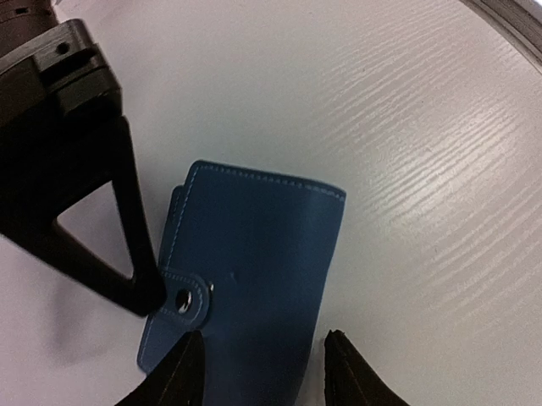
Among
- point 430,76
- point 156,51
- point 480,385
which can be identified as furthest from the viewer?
point 156,51

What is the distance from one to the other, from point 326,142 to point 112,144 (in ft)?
0.280

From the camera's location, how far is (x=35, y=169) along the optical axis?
0.234ft

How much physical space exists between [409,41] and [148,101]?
6.27 inches

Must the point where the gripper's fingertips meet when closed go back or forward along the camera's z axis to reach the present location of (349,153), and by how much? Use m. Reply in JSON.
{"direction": "forward", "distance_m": 0.024}

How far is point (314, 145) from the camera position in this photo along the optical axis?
0.404 ft

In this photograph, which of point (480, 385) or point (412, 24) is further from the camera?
point (412, 24)

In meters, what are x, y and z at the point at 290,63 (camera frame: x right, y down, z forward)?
(0.014, -0.070, 0.140)

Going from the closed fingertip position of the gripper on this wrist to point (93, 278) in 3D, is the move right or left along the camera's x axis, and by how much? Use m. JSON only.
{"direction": "left", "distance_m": 0.064}

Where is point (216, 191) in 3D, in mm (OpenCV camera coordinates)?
(-18, -3, 114)

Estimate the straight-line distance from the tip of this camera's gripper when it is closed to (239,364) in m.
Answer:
0.015

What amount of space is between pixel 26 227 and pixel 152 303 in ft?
0.195

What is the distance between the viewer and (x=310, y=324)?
0.326 ft

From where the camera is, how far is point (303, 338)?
98 mm

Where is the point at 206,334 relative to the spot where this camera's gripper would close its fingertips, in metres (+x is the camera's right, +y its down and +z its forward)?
(-0.022, 0.001, 0.011)

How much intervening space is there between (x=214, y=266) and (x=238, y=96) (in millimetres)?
88

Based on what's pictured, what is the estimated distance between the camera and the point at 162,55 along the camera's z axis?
7.21 inches

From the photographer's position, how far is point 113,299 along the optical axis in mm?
100

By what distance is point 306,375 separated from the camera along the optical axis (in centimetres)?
10.0

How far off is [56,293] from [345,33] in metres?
0.254

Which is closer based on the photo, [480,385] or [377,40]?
[480,385]

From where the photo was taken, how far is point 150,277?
0.108 m

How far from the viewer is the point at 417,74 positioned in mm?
113

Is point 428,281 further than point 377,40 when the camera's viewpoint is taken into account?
No

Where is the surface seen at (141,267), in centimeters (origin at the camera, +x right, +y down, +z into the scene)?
(-4.8, 2.7, 10.4)

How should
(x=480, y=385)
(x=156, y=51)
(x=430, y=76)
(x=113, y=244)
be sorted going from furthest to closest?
(x=156, y=51) > (x=113, y=244) > (x=430, y=76) > (x=480, y=385)

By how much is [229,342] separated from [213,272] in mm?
28
